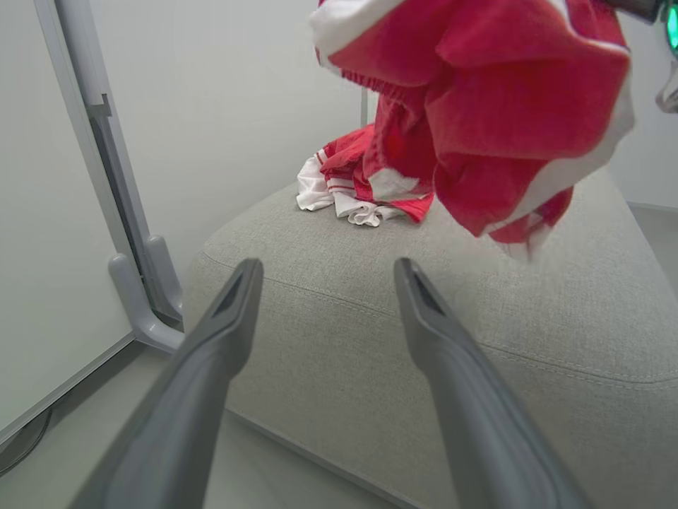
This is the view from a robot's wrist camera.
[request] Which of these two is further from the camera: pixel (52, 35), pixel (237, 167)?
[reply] pixel (237, 167)
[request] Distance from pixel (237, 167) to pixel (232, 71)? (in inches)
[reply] roughly 9 inches
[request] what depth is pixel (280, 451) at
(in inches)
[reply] roughly 22 inches
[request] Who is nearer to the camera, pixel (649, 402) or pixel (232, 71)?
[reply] pixel (649, 402)
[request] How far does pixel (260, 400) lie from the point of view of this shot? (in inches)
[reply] roughly 17 inches
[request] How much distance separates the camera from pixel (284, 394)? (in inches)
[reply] roughly 16 inches
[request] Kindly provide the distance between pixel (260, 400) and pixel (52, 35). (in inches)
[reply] roughly 23 inches
